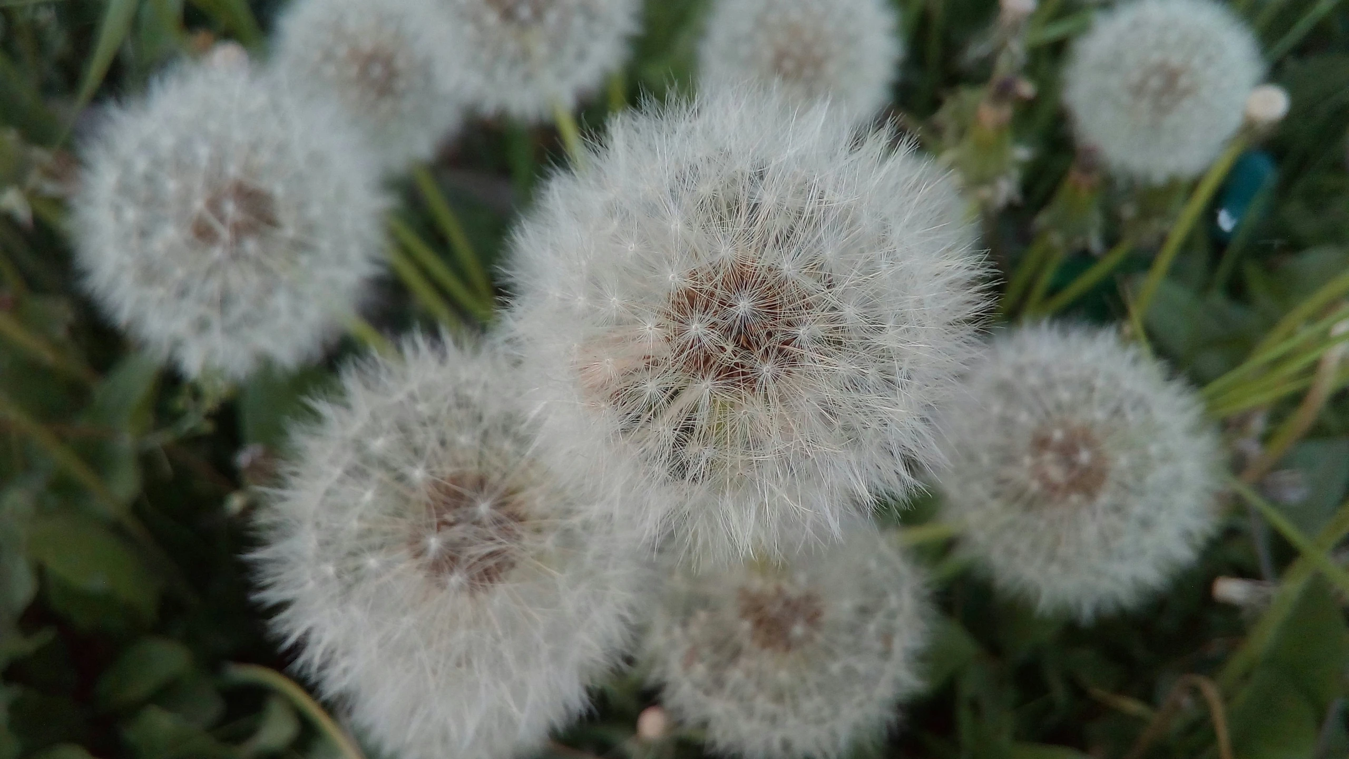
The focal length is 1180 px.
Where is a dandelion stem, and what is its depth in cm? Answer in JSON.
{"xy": [1188, 222], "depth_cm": 18.6}
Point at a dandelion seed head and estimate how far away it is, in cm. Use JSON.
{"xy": [227, 222], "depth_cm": 16.9}
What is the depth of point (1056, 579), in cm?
17.6
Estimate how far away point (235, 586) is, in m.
0.210
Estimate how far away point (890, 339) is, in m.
0.140
